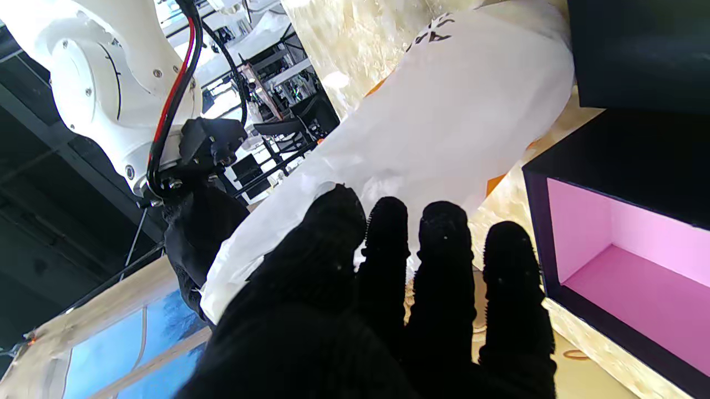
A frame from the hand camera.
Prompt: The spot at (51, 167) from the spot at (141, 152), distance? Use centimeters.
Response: 450.1

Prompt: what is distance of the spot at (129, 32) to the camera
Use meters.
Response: 0.238

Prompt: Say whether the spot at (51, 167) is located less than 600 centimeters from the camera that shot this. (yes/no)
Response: Yes.

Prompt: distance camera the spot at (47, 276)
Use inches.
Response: 116.1

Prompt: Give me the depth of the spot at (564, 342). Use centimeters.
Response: 42.2

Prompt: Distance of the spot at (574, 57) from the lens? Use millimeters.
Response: 170

